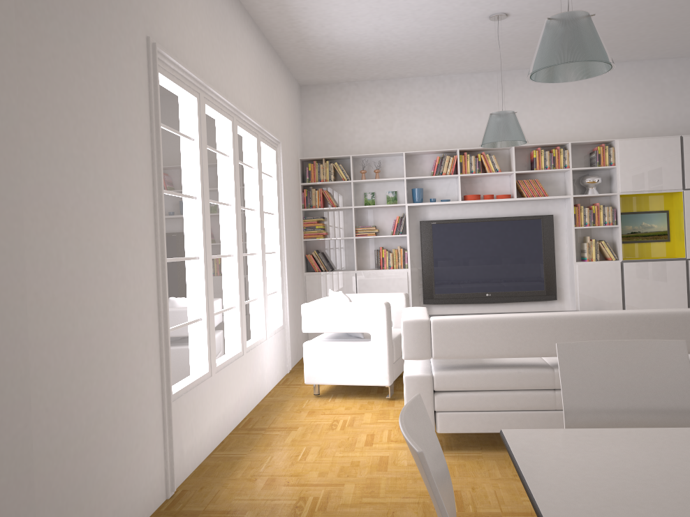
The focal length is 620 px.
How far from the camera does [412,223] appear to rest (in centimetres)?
801

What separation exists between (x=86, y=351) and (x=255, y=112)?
356cm

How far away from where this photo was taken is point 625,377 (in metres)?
2.36

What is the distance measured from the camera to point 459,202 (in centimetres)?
766

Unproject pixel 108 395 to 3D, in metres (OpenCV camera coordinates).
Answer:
(-1.07, 0.62, 2.80)

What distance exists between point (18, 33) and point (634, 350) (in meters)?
2.58

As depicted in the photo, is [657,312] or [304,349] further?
[304,349]

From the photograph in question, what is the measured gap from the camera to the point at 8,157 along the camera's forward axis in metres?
1.87

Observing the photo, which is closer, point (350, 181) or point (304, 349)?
point (304, 349)

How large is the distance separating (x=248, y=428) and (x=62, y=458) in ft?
7.68

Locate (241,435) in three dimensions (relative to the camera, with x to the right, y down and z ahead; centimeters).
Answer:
(-75, 128, 451)

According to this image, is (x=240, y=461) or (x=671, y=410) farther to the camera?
(x=240, y=461)

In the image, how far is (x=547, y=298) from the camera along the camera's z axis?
25.5ft

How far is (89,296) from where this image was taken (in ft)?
8.73

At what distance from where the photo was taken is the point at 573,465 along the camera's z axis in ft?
5.51

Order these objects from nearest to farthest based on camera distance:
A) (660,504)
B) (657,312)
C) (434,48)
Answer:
1. (660,504)
2. (657,312)
3. (434,48)

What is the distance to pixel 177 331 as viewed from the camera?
3768 millimetres

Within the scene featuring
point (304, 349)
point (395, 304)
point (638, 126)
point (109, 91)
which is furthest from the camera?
point (638, 126)

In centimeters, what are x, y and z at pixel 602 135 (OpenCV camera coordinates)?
(325, -156, 782)

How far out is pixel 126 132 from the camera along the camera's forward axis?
10.0ft

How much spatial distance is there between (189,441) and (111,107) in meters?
2.03

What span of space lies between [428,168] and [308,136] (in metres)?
1.65

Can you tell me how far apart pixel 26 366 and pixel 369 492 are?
6.73ft
